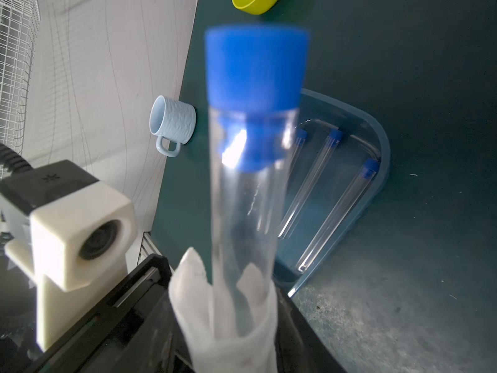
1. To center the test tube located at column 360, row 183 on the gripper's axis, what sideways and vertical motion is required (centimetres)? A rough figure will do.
16 right; 2 down
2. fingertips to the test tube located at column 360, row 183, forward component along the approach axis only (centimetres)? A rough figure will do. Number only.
16
